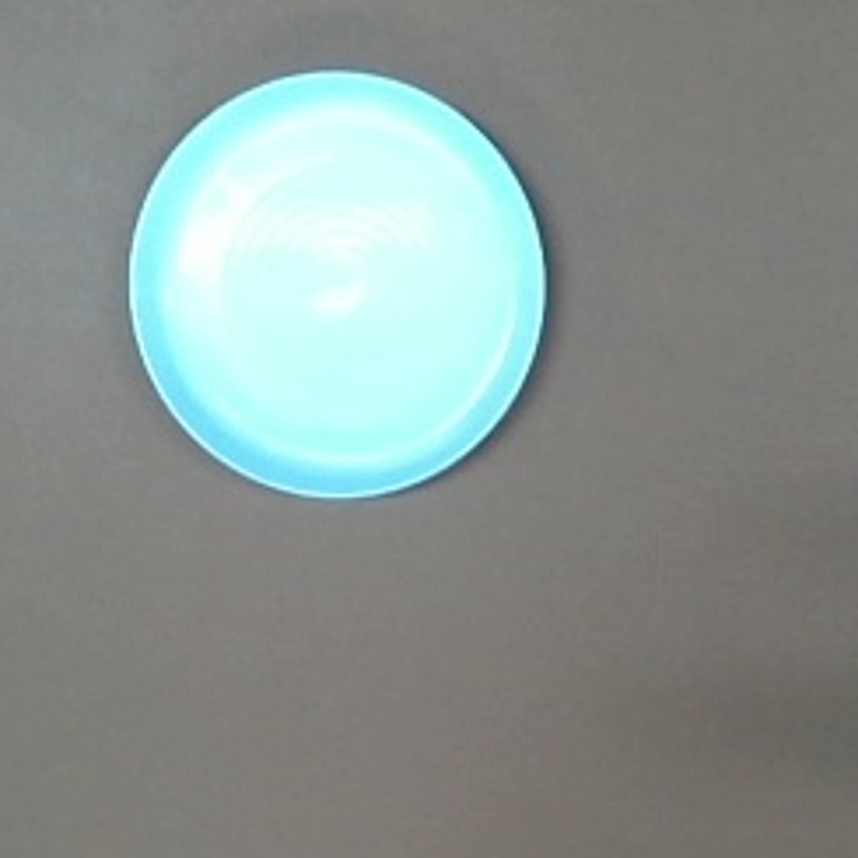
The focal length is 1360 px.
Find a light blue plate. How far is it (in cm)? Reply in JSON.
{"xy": [337, 253], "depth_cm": 60.5}
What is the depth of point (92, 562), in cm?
64.8
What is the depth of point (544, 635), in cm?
64.0
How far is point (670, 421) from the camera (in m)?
0.619
